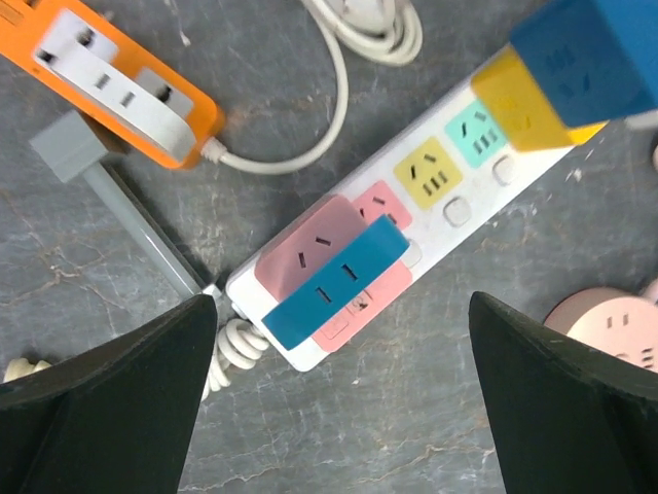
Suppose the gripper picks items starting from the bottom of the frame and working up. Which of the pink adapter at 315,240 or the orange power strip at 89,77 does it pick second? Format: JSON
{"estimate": "the orange power strip"}

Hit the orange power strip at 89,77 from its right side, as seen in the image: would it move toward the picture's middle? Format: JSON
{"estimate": "no"}

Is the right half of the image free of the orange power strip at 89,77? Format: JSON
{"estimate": "yes"}

